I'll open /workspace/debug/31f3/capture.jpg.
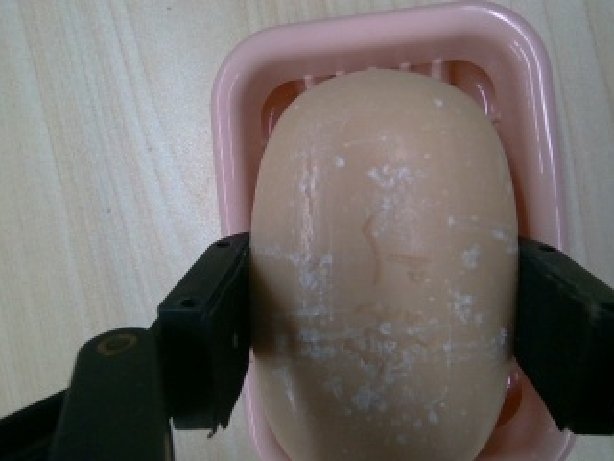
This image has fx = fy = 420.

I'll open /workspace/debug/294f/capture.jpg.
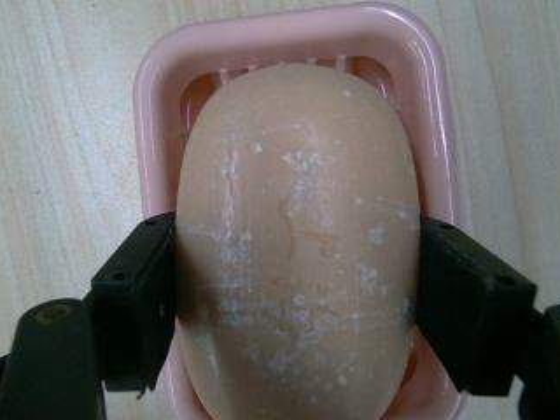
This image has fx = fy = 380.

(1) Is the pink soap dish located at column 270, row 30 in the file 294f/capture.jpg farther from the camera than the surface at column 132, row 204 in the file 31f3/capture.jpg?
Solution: No.
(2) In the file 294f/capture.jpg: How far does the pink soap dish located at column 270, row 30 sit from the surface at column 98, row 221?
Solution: 90 mm.
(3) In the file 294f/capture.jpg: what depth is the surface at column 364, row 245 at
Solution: 75 mm.
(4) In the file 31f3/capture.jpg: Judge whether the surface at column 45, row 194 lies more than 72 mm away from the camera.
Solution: Yes.
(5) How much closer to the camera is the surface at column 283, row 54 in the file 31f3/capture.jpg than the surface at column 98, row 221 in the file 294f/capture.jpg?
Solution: 31 mm.
